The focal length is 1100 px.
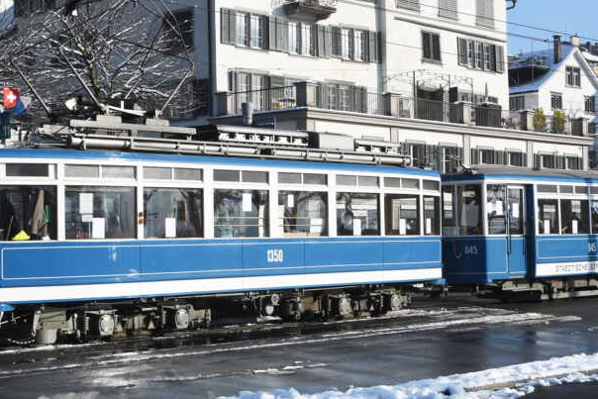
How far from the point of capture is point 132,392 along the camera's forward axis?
443 inches

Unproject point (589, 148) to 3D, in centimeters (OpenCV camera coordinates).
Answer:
(1550, -275, 5857)

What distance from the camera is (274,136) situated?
1954 centimetres

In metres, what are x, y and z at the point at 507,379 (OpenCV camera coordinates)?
(2.17, 1.88, 11.55)

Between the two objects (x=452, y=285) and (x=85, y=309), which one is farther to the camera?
(x=452, y=285)

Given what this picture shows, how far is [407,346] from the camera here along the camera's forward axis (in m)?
15.6

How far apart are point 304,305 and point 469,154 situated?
87.8 ft

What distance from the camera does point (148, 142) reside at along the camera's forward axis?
16.9 m

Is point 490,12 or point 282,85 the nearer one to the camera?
point 282,85

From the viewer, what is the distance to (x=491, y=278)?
77.2 ft

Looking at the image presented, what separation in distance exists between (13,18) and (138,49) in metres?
10.5

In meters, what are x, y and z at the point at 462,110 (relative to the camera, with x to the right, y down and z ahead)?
(6.75, -3.67, 45.13)

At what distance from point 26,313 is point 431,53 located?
3464 centimetres

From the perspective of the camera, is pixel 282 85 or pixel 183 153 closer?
pixel 183 153

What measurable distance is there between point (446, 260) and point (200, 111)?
18.6 m

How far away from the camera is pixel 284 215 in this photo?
18994mm

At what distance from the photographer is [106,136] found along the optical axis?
54.1ft

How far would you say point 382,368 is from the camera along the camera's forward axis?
43.2 feet

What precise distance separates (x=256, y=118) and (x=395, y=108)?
582 cm

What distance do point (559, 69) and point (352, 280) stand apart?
55.8 m

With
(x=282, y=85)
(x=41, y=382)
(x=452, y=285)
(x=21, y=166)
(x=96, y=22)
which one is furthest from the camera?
(x=282, y=85)

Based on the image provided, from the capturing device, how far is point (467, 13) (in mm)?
50354

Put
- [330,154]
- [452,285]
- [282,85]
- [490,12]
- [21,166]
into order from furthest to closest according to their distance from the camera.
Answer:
[490,12], [282,85], [452,285], [330,154], [21,166]
